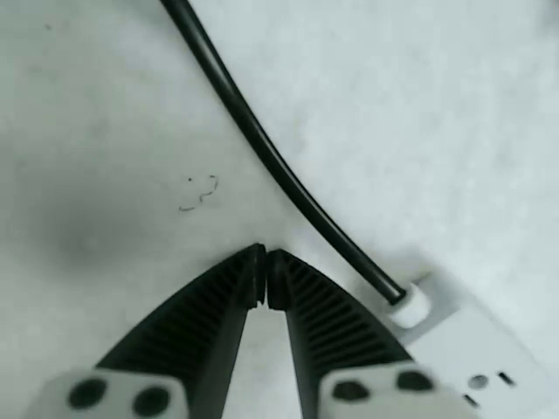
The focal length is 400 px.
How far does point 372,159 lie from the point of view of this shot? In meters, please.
Close to 0.112 meters.
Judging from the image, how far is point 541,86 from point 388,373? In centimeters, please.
8.3 centimeters
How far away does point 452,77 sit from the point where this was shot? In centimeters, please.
About 10.2 centimeters from the camera.
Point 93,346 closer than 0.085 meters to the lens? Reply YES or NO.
NO
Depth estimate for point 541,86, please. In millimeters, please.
It's about 103 millimeters away.
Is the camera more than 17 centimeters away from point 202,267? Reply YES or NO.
NO
